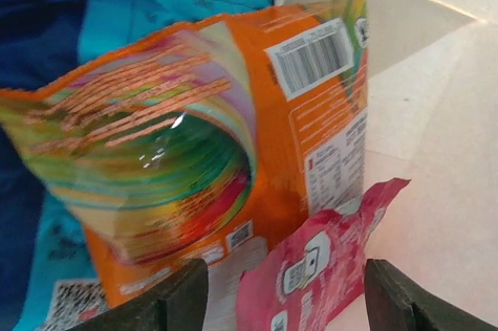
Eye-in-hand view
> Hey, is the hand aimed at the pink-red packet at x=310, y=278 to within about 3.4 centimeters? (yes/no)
yes
